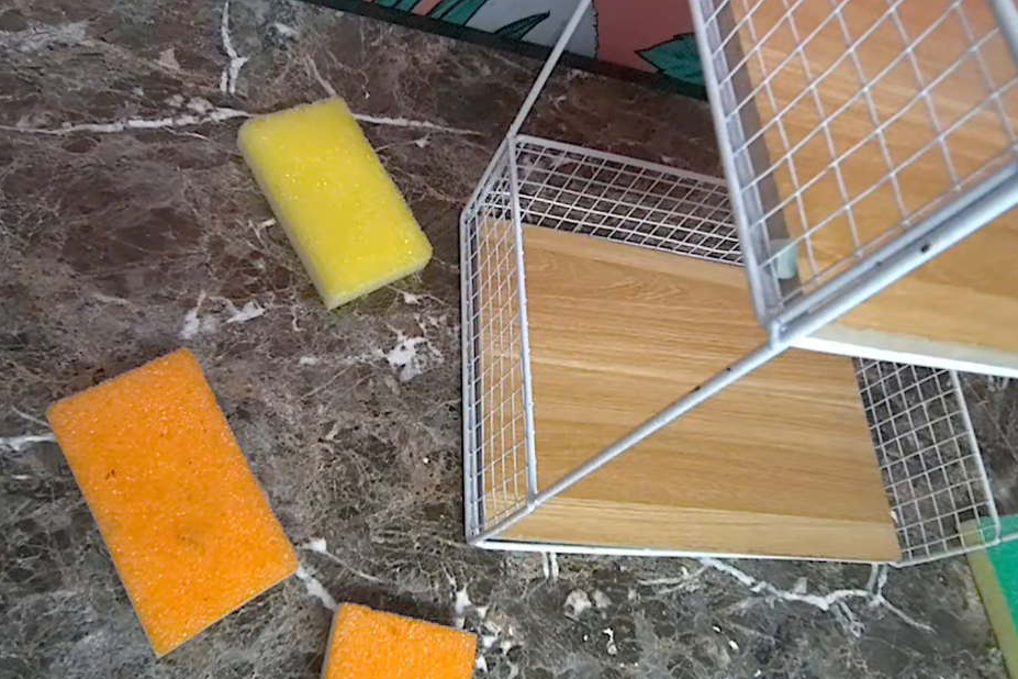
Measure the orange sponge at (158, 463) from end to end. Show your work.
True size ≈ 11.5 cm
Opposite edges: (117, 377), (229, 611)
Size in the image = sqrt((229 - 117)^2 + (611 - 377)^2) = 259 px
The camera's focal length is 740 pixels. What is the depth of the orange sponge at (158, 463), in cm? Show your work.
Depth = focal length * true size / size in the image = 740 * 11.5 / 259 = 32.9 cm
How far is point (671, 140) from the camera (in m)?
0.587
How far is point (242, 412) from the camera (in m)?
0.385
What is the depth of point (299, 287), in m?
0.424
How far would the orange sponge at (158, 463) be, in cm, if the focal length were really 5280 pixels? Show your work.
Depth = focal length * true size / size in the image = 5280 * 11.5 / 259 = 234.4 cm
